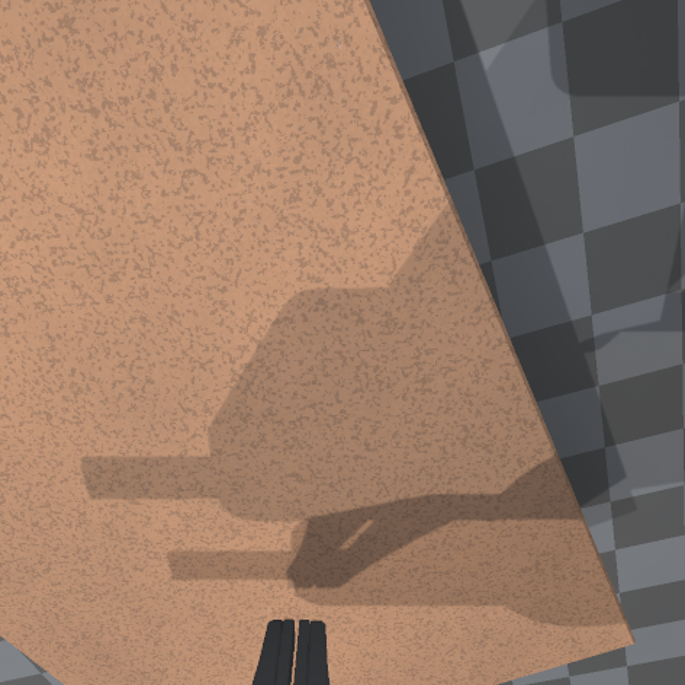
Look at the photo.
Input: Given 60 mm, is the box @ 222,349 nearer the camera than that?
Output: no
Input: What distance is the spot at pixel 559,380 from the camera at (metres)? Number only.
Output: 0.15
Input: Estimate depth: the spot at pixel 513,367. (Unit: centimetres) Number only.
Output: 9
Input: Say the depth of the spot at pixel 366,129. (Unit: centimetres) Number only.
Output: 7
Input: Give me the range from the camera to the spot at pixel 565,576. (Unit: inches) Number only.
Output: 5
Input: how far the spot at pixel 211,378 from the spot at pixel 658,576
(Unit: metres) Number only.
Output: 0.19
